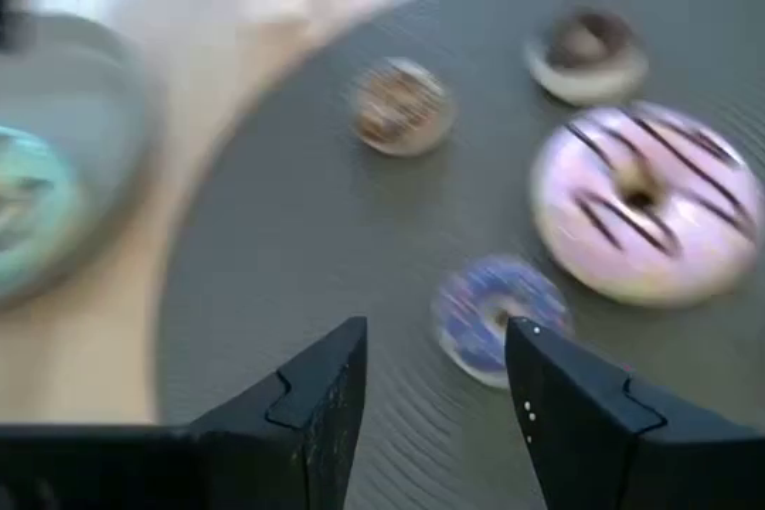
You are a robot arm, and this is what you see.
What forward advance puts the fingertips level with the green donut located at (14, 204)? Around 113mm to go.
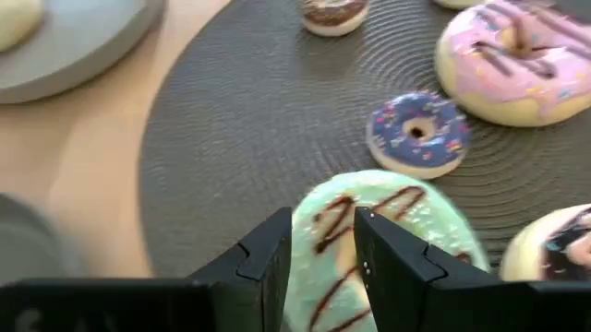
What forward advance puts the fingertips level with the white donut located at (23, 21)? Around 127mm to go.
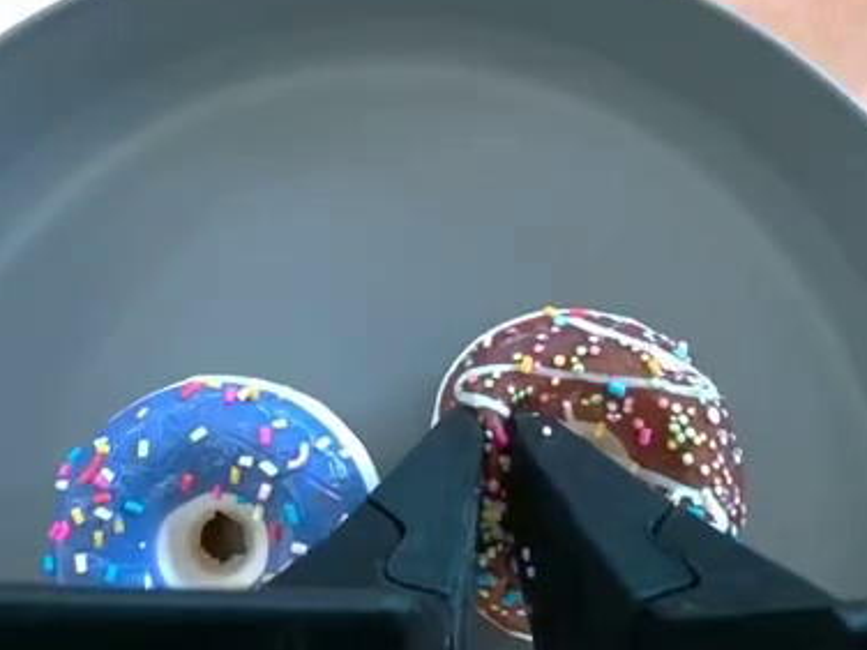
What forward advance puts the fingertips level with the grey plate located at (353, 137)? Around 36mm to go.
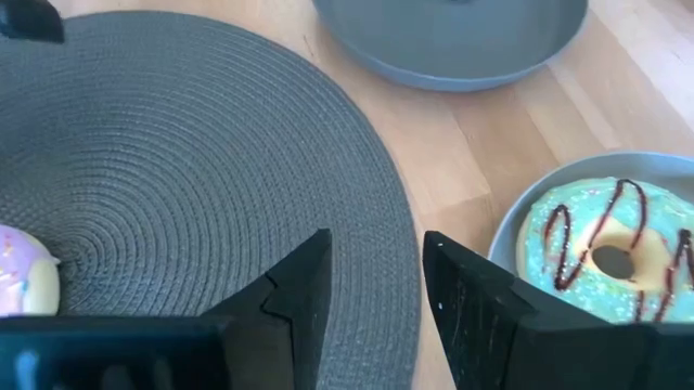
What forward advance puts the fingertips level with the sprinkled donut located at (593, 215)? Around 52mm to go.
